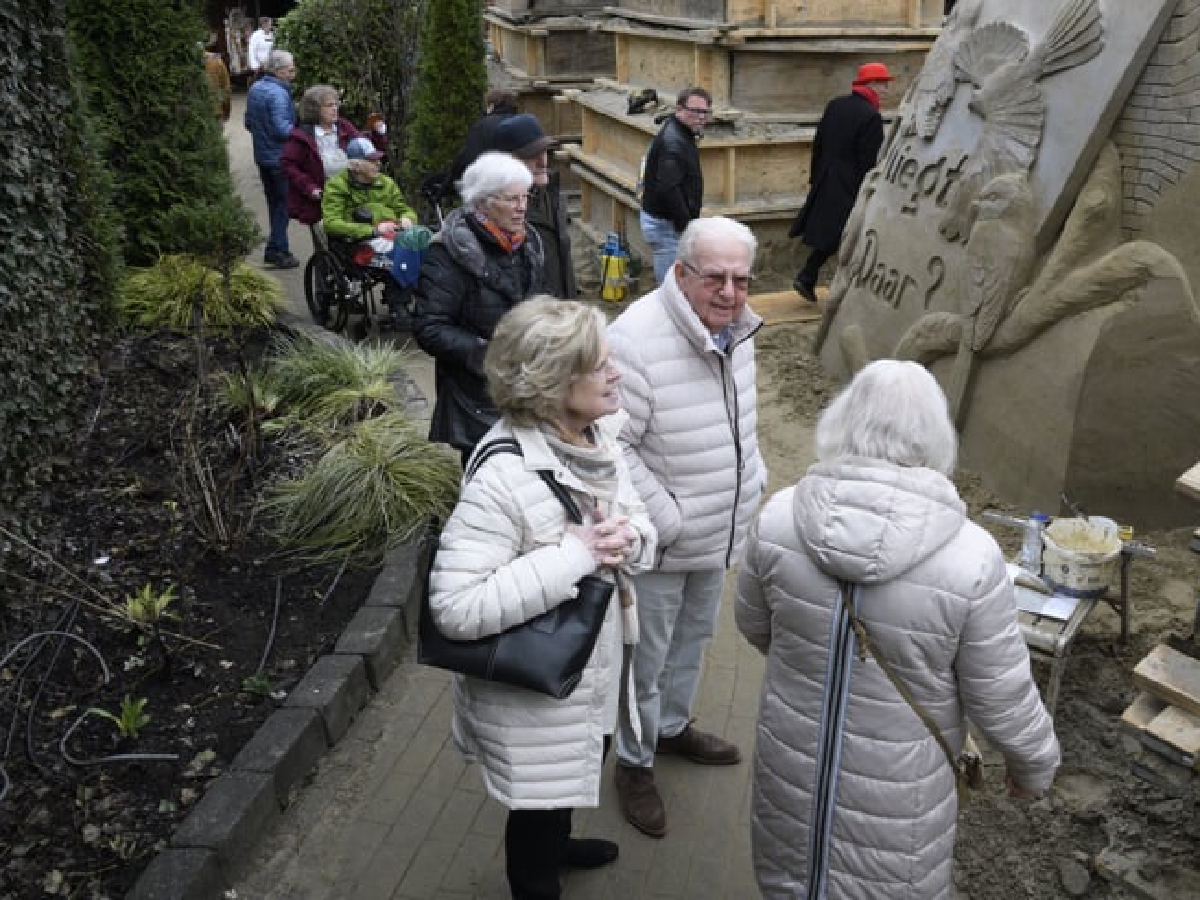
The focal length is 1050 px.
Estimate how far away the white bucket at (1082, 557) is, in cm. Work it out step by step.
Edges: (1040, 553), (1122, 553)
Physical size ~ 30.3 cm
Size in pixels = 1122 - 1040 = 82 px
Distance = focal length * physical size / size in pixels = 1050 * 30.3 / 82 = 388.0 cm
